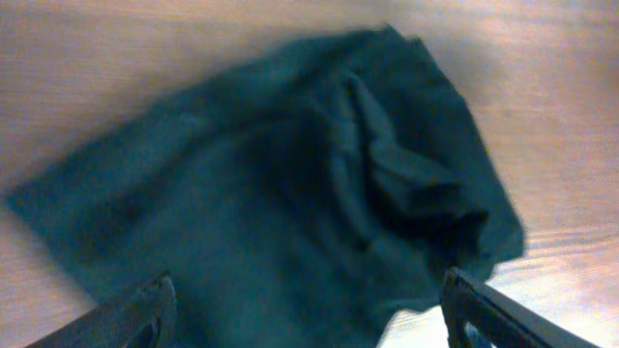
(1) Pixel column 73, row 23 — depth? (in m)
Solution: 0.254 m.
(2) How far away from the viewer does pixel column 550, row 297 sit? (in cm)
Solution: 32.8 cm.
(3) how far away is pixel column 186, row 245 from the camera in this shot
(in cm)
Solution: 23.6 cm.
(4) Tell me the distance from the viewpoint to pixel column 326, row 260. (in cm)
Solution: 26.2 cm.
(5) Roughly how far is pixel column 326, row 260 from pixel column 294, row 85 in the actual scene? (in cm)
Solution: 16.1 cm.
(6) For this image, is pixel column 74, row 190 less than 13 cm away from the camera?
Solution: No.
